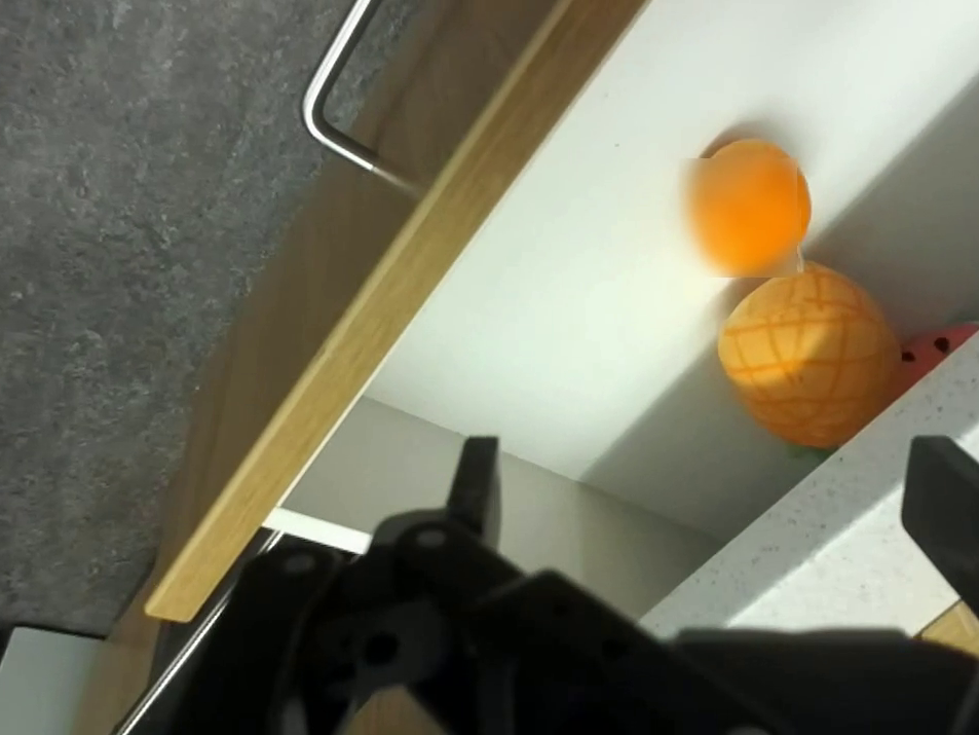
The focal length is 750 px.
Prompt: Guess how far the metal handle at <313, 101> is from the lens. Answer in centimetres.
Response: 29 cm

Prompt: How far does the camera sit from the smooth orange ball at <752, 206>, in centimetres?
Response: 32 cm

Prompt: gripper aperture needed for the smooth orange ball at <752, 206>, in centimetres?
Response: 5 cm

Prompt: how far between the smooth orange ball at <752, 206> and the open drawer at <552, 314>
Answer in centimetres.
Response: 11 cm

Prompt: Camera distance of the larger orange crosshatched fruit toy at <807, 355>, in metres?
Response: 0.34 m

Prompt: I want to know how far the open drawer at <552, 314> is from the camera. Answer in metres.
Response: 0.38 m

